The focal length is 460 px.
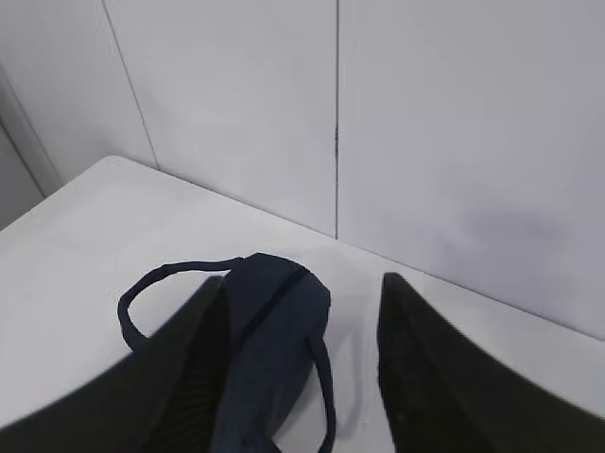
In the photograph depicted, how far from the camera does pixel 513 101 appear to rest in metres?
0.468

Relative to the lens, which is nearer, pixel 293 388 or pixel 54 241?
pixel 293 388

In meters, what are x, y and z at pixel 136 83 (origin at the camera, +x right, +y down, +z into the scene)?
(-0.287, -0.216, 0.798)

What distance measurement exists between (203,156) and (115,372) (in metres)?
0.782

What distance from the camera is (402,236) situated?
2.249ft

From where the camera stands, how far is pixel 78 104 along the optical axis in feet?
3.098

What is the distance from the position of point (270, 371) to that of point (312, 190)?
14.06 inches

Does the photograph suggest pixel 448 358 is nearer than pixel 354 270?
Yes

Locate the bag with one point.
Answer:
(274,330)

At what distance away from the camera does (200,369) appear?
0.091 metres

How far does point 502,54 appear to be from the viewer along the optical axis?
44.2 centimetres

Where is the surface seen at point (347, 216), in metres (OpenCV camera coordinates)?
(0.067, 0.011, 0.723)

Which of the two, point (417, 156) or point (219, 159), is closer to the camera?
point (417, 156)

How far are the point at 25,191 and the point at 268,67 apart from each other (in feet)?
3.036

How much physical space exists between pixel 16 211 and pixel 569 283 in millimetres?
1246

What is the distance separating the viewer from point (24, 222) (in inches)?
34.25

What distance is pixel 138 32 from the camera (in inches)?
27.85

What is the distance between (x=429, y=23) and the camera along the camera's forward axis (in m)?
0.457
